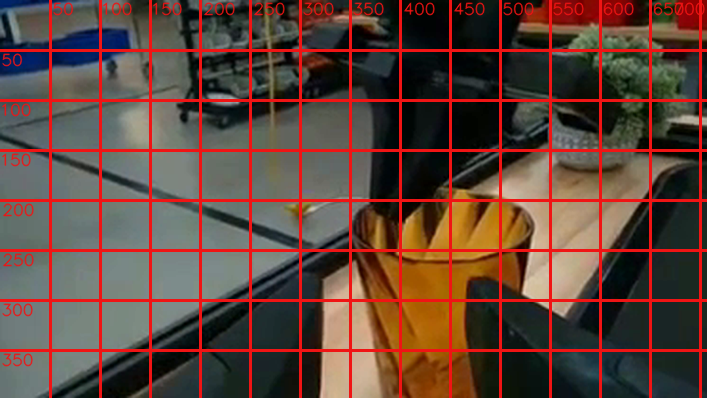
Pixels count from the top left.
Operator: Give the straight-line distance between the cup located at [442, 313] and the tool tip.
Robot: Roughly 18 cm
